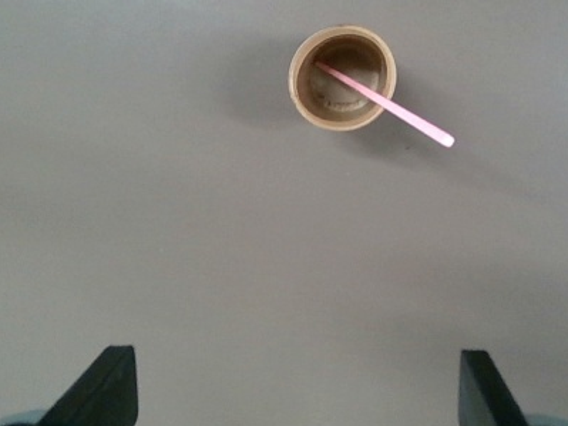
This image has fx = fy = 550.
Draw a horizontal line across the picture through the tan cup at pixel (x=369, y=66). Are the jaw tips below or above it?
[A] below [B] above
[A] below
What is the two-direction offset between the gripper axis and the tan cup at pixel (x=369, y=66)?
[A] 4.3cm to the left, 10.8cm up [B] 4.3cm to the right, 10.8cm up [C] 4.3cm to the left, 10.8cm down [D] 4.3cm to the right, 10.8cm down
[B] 4.3cm to the right, 10.8cm up
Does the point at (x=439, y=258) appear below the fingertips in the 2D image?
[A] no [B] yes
[A] no
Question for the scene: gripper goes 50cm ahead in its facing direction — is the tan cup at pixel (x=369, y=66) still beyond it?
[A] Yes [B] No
[B] No
